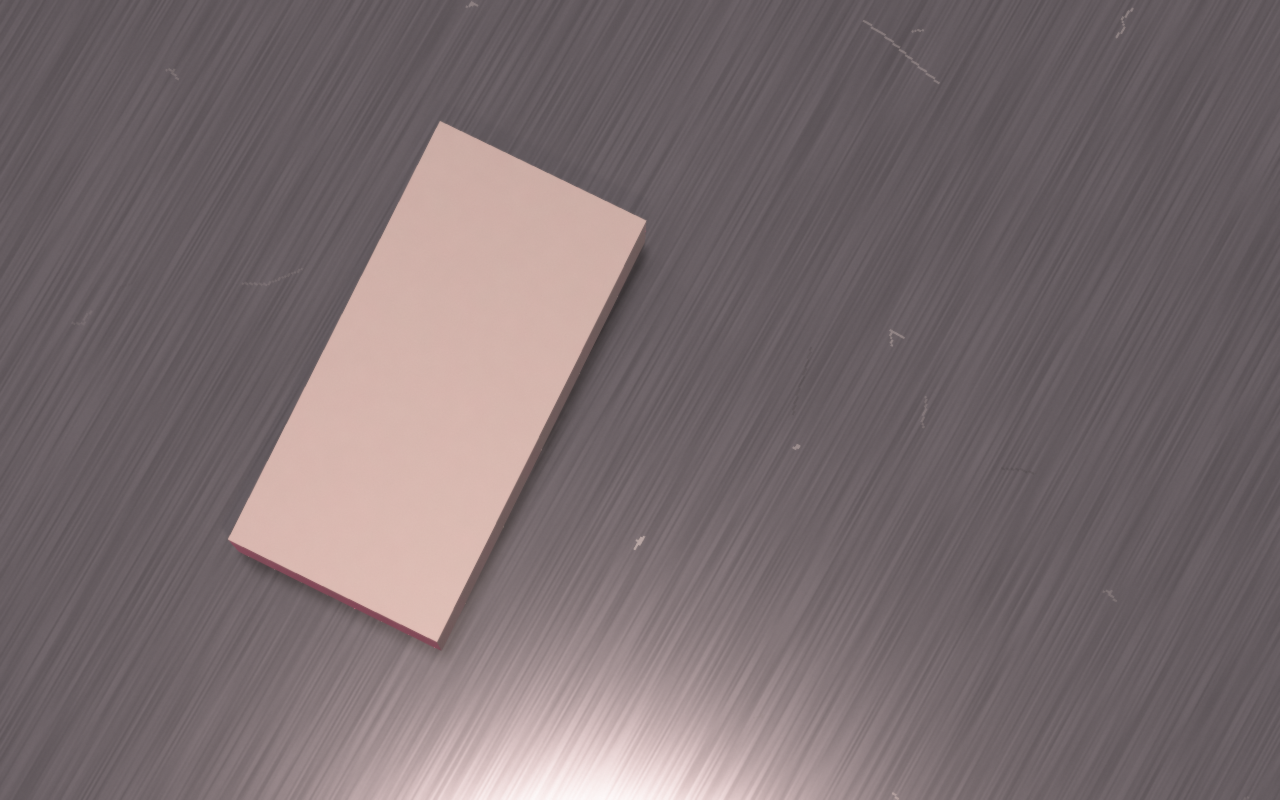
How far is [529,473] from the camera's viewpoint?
87.2 centimetres

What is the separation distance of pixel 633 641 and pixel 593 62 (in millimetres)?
131

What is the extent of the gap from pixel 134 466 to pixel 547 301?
10.1 centimetres

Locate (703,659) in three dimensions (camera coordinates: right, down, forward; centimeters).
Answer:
(1.4, 5.7, 86.8)

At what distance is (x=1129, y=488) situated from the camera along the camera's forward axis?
0.87 meters

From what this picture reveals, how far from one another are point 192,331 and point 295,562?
0.07 m

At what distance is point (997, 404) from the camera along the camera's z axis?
0.88 m

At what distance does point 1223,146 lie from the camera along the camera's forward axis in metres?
0.89

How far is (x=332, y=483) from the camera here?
2.778 feet

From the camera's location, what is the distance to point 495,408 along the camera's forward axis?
0.85m

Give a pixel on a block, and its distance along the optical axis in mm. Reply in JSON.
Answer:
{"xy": [439, 385], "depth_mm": 850}

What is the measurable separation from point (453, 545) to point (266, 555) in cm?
4.0

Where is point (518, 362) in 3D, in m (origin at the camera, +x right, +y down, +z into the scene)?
(-0.026, -0.008, 0.851)

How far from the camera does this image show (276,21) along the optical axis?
0.89m

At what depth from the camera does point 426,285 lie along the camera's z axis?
85.3 cm
